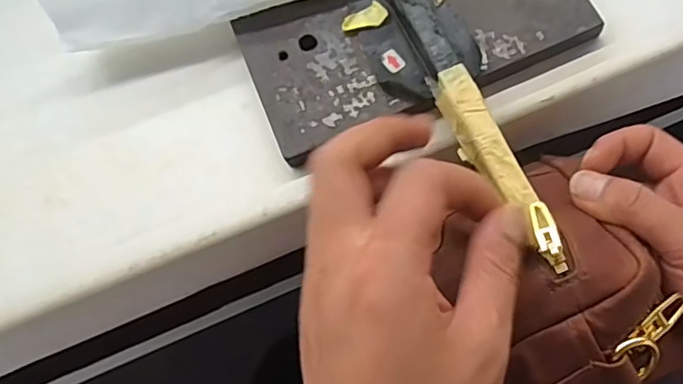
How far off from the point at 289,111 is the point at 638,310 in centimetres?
19.0

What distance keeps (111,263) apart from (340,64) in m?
0.15

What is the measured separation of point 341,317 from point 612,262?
0.11m

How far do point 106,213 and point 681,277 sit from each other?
10.84 inches

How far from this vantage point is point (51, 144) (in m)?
0.34

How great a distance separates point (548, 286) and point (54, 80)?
0.958 feet

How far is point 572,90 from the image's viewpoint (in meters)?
0.28

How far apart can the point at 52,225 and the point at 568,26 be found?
0.28 metres

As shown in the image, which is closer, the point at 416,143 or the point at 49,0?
the point at 416,143

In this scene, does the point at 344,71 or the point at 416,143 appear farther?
the point at 344,71

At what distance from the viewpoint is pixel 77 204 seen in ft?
1.04

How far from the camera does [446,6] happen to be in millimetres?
300

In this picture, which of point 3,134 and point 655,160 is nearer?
point 655,160

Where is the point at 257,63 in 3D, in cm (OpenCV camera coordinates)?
(-4.1, -6.8, 31.5)

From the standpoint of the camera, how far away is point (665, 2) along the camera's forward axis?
287 mm

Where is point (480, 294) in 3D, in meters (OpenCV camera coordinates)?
(0.051, 0.037, 0.201)

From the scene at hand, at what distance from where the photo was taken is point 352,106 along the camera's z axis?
0.29 meters

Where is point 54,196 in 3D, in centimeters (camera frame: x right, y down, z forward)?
(-14.4, 0.3, 32.4)

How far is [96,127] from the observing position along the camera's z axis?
1.094 ft

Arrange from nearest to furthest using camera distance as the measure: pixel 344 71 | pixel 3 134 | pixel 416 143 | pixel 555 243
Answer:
pixel 555 243 < pixel 416 143 < pixel 344 71 < pixel 3 134

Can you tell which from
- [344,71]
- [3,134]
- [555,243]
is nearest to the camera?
[555,243]

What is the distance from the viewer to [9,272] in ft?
1.03

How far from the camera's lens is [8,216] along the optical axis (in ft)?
1.07
